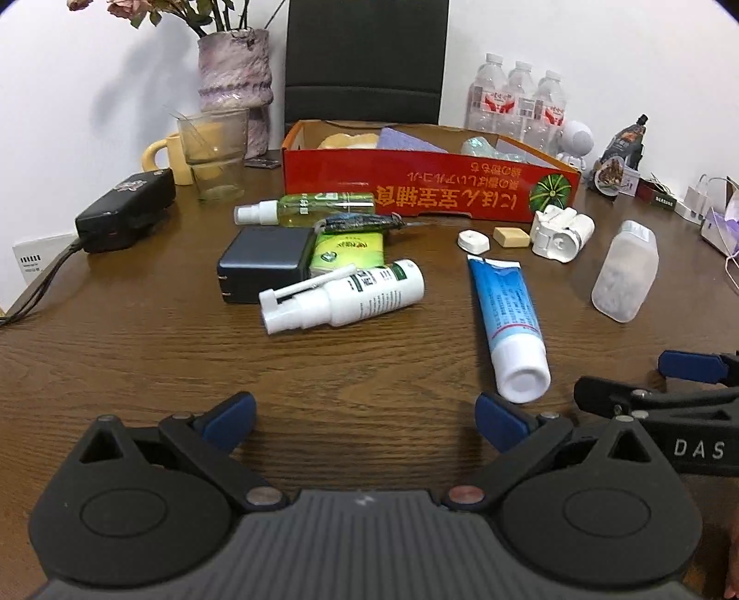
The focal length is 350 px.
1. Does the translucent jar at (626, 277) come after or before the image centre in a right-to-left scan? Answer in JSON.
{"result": "before"}
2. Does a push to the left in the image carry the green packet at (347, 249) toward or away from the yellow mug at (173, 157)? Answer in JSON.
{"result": "toward"}
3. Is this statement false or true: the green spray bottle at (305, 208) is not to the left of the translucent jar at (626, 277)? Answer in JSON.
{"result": "false"}
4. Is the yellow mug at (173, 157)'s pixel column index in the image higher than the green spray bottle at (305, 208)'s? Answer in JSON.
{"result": "no"}
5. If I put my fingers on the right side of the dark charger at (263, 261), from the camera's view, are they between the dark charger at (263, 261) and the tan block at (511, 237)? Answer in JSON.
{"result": "yes"}
